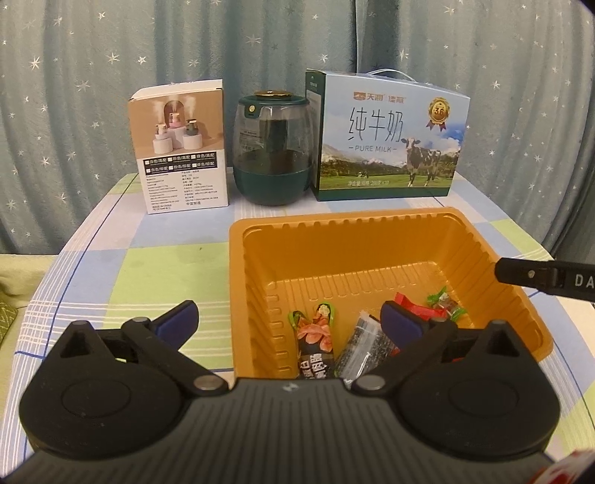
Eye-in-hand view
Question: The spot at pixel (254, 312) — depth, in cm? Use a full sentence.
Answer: The camera is separated from the spot at pixel (254, 312) by 20.8 centimetres.

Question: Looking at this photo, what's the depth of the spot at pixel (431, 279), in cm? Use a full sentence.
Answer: The spot at pixel (431, 279) appears at a camera distance of 29.6 centimetres.

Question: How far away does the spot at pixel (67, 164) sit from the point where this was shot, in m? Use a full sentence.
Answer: In this image, the depth of the spot at pixel (67, 164) is roughly 0.523 metres.

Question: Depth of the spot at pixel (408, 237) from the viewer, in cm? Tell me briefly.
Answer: The spot at pixel (408, 237) sits 29.5 centimetres from the camera.

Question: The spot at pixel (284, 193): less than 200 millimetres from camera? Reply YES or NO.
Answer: NO

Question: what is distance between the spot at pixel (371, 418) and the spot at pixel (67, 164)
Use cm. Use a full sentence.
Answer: The estimated distance from the spot at pixel (67, 164) to the spot at pixel (371, 418) is 78.8 centimetres.

